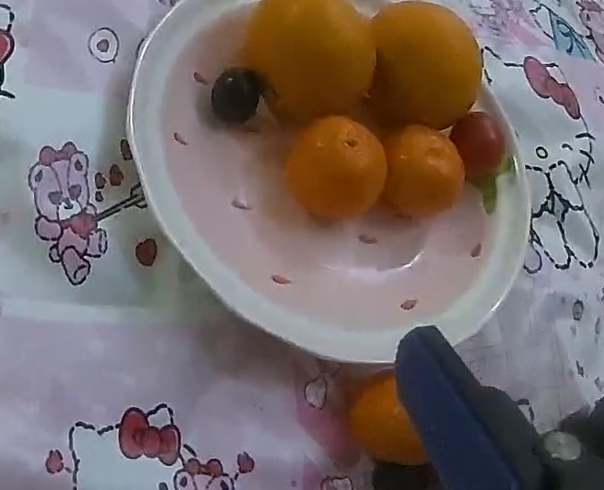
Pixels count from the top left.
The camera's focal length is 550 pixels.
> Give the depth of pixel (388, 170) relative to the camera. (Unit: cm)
24.1 cm
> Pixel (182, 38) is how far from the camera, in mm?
227 mm
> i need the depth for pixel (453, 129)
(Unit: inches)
10.2 in
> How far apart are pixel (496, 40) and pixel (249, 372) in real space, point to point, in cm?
24.7 cm
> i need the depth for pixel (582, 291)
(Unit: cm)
27.4 cm
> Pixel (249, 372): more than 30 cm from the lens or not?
no
